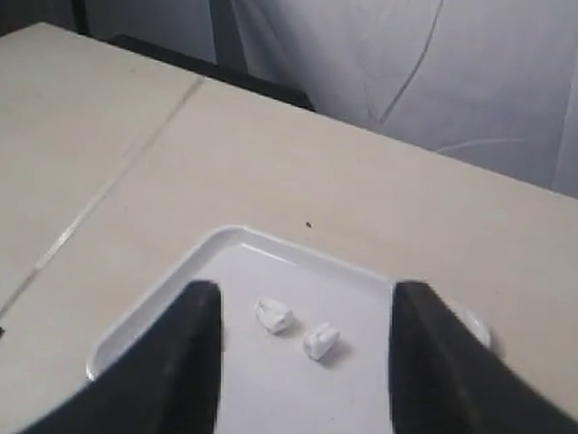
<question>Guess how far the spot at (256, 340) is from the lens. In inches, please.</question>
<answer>20.6 in from the camera.</answer>
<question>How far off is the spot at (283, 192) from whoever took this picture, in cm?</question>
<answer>I'd estimate 67.8 cm.</answer>
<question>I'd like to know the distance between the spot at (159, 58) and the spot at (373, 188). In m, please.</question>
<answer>About 0.639 m apart.</answer>
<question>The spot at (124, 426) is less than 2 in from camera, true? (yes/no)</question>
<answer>no</answer>
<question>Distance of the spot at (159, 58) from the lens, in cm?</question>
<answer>It's roughly 117.0 cm from the lens.</answer>
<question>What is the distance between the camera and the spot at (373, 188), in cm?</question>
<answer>Somewhere near 67.6 cm.</answer>
